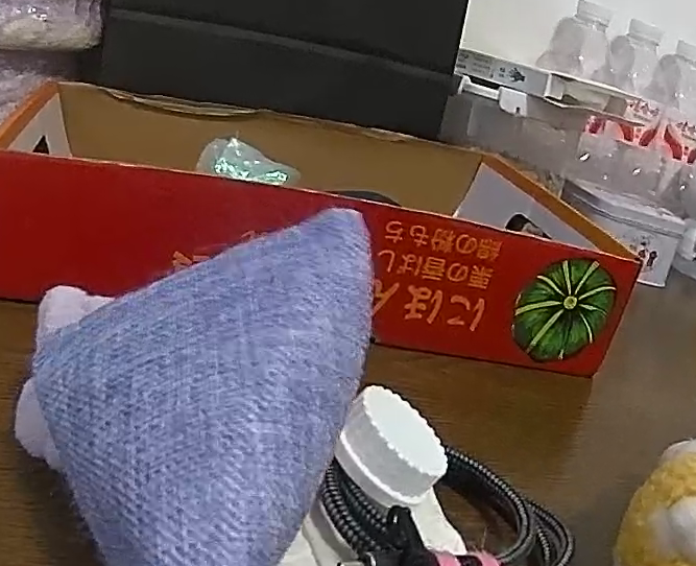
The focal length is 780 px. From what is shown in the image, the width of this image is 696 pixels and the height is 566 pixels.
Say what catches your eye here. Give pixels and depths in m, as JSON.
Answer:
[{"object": "purple fabric pouch", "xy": [208, 441], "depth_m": 0.139}]

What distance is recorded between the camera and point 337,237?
0.18m

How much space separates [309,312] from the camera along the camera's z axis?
16.4 cm

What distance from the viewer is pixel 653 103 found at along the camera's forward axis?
0.69 meters

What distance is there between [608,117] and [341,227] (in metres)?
0.48

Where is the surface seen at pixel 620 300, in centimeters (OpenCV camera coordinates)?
(14.4, 0.5, 39.5)

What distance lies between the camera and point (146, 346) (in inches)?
6.35

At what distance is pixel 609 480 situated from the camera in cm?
31.5

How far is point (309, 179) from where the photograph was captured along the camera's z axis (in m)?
0.57

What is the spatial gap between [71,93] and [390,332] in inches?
11.45

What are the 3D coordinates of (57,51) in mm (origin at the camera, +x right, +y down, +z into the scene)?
(-195, -168, 504)

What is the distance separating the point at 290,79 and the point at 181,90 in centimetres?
7.8

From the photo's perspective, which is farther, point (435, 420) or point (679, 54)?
point (679, 54)

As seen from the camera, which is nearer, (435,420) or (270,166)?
(435,420)

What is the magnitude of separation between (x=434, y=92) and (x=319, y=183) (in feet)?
0.36

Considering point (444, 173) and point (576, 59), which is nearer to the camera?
point (444, 173)

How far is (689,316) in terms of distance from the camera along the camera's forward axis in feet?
1.99

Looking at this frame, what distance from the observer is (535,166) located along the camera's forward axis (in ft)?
2.04
